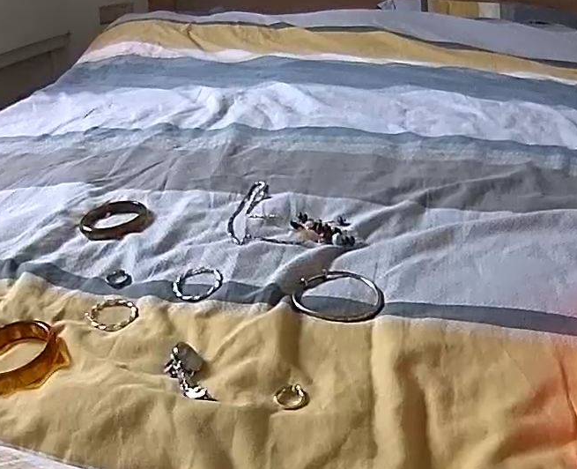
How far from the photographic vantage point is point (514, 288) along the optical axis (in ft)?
1.392

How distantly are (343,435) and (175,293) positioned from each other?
0.664ft

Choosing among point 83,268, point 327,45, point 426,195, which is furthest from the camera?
point 327,45

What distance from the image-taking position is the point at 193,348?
36.4cm

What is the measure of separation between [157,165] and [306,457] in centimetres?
51.6

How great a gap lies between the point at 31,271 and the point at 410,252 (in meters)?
0.352

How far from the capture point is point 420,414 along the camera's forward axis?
0.305 meters

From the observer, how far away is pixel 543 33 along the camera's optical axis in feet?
5.051

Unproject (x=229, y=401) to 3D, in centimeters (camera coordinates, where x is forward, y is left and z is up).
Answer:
(31.7, 3.7, -10.0)

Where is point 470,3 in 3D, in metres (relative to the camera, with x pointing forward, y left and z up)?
(1.722, -0.611, 0.837)

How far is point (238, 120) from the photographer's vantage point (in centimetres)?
89.2

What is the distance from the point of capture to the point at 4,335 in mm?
390

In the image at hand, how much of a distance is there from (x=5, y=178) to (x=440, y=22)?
54.80 inches

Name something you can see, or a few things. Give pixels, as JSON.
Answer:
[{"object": "amber bangle", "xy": [18, 356]}, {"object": "dark brown bangle", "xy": [114, 219]}, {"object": "silver bangle", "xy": [337, 294]}]

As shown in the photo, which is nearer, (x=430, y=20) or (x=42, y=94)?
(x=42, y=94)

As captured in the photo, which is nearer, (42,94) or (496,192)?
(496,192)

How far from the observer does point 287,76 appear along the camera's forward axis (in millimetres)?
1217

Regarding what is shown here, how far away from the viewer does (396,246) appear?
0.494 meters
